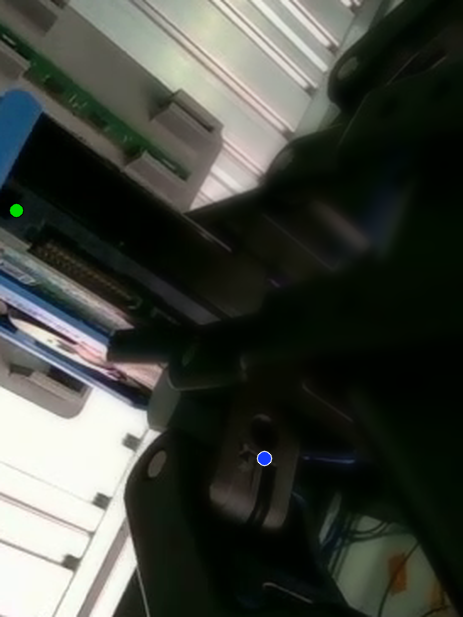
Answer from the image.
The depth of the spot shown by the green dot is 12.8 cm.
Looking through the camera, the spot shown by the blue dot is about 10.8 cm away.
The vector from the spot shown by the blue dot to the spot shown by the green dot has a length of 6.6 cm.
